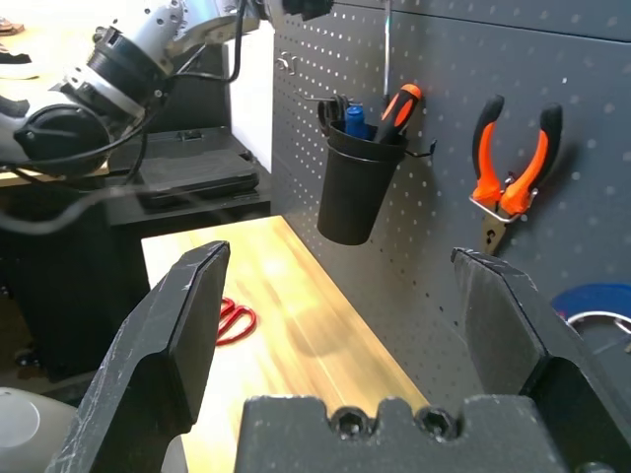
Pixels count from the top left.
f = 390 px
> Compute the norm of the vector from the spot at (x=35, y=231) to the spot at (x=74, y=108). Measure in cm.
70.8 cm
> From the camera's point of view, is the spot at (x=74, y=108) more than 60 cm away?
nope
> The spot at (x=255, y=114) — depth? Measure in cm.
131.0 cm
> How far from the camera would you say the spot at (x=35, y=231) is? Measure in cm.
87.8 cm
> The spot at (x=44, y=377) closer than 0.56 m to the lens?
nope
